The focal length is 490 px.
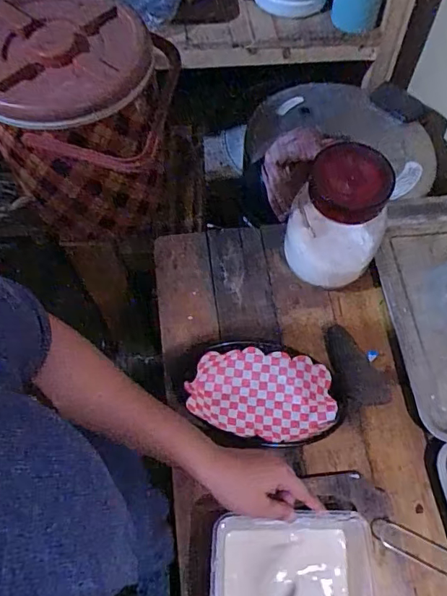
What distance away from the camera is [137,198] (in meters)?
0.899

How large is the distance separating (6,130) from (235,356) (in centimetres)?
46.4

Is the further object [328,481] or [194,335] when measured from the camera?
[194,335]

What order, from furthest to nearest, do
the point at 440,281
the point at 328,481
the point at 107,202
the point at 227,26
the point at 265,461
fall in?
1. the point at 227,26
2. the point at 107,202
3. the point at 440,281
4. the point at 328,481
5. the point at 265,461

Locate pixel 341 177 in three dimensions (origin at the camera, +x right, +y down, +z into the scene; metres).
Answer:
(0.144, -0.145, 0.592)

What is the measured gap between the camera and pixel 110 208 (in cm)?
87.2

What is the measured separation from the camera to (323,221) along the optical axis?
0.692 meters

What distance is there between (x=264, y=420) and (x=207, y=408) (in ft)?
0.258

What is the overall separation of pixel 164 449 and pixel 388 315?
1.291 feet

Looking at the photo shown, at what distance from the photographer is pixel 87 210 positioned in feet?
2.875

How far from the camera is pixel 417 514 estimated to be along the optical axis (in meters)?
0.600

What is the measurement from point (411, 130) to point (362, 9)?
0.312 metres

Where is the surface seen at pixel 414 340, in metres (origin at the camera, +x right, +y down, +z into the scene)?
(0.278, 0.064, 0.695)

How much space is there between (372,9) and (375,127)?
0.936ft

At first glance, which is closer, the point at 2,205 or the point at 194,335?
the point at 194,335

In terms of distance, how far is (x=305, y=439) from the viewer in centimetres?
61.0

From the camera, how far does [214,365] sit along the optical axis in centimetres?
65.9

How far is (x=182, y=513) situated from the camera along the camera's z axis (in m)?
0.578

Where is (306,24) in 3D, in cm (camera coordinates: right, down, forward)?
(19.3, -62.4, 113.8)

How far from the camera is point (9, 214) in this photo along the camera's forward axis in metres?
1.494

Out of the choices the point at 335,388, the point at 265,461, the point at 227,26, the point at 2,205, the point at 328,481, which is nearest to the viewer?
the point at 265,461

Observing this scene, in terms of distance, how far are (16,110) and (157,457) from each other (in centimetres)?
51.2

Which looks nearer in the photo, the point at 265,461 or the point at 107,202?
the point at 265,461
